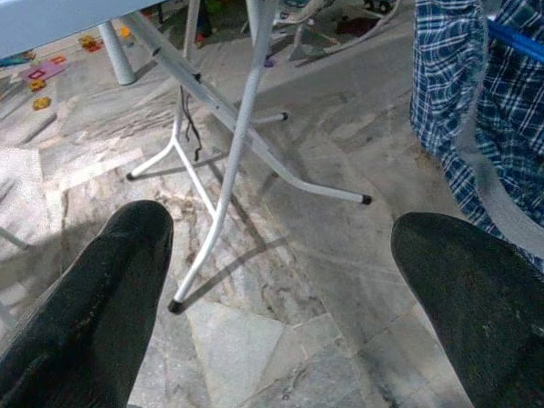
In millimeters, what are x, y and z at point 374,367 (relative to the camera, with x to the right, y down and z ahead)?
(209, 334, 754)

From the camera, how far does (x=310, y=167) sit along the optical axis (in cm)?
115.1

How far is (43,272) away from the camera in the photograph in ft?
3.387

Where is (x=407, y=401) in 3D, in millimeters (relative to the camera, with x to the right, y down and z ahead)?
(260, 380, 710)

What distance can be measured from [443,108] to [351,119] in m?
0.959

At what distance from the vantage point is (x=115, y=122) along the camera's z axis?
4.877ft

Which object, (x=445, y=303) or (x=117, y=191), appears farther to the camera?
(x=117, y=191)

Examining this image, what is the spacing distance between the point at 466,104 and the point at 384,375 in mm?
612

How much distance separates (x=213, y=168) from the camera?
4.002 ft

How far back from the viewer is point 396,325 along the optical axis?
0.800m

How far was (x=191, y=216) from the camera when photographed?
42.81 inches

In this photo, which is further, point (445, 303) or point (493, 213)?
point (493, 213)

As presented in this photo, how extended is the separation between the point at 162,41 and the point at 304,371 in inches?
27.23

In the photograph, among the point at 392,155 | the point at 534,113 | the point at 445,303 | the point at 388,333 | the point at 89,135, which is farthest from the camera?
the point at 89,135

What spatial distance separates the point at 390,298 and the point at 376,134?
0.580 m

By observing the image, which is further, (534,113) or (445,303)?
(534,113)

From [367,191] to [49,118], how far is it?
1.390m

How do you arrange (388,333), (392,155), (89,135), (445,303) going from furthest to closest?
1. (89,135)
2. (392,155)
3. (388,333)
4. (445,303)

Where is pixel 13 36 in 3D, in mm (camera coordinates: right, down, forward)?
(-247, -160, 350)

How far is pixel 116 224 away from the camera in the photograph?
8.2 centimetres

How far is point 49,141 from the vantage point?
147.1 centimetres

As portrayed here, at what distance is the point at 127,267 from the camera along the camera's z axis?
0.070 meters

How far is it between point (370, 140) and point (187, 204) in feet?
2.010
